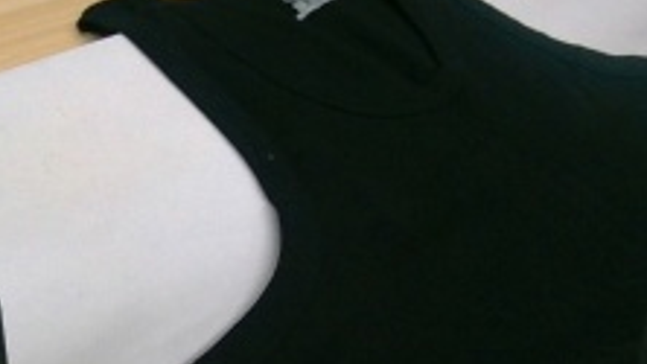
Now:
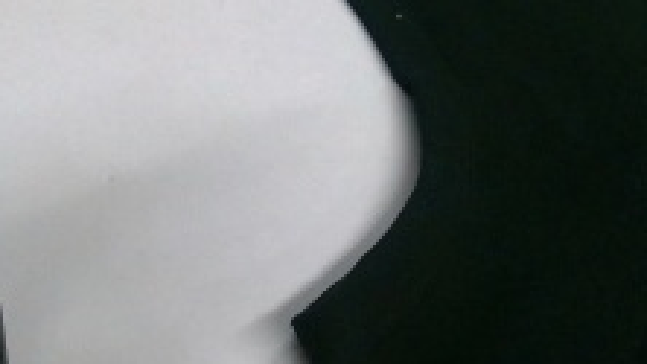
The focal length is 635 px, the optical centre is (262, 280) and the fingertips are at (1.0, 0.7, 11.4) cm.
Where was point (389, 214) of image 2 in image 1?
[255, 296]
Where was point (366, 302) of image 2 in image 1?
[237, 354]
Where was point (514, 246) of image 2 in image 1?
[345, 307]
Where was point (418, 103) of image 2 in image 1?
[282, 217]
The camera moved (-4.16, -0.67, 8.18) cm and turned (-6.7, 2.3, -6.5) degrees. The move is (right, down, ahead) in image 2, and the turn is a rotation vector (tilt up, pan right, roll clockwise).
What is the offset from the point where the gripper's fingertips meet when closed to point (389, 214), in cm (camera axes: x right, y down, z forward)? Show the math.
Match in image 1: (255, 296)
Lens distortion: small
Without the rotation = (255, 296) rotated by (6.7, -2.3, 6.5) degrees = (232, 219)
Disparity in x = 232 - 389 = -157 px
Pixels from centre = 232 - 262 = -30 px
Depth = (focal length × move right - pixels from centre × move ahead) / disparity = (635 × (-4.16) - (-30) × 8.18) / (-157) = (-2641.6 - (-245.4)) / (-157) = -2396.2 / (-157) = 15.3 cm
Right of the camera = (x - centre x) × depth / focal length = (389 - 262) × 15.3 / 635 = 3.1 cm
Down from the camera = (y - centre y) × depth / focal length = (214 - 280) × 15.3 / 635 = -1.6 cm
From the fingertips = (right, down, depth) - fingertips = (3.1, -1.6, 15.3) - (1.0, 0.7, 11.4) = (2.1, -2.3, 3.9) cm
Would the fingertips close on that exact spot? no
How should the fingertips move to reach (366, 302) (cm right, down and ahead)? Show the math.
Match in image 1: (237, 354)
Lens distortion: small
Without the rotation = (237, 354) rotated by (6.7, -2.3, 6.5) degrees = (208, 275)
Disparity in x = 208 - 366 = -158 px
Pixels from centre = 208 - 262 = -54 px
Depth = (focal length × move right - pixels from centre × move ahead) / disparity = (635 × (-4.16) - (-54) × 8.18) / (-158) = (-2641.6 - (-441.72)) / (-158) = -2199.88 / (-158) = 13.9 cm
Right of the camera = (x - centre x) × depth / focal length = (366 - 262) × 13.9 / 635 = 2.3 cm
Down from the camera = (y - centre y) × depth / focal length = (302 - 280) × 13.9 / 635 = 0.5 cm
From the fingertips = (right, down, depth) - fingertips = (2.3, 0.5, 13.9) - (1.0, 0.7, 11.4) = (1.3, -0.2, 2.5) cm
Would the fingertips close on that exact spot? no
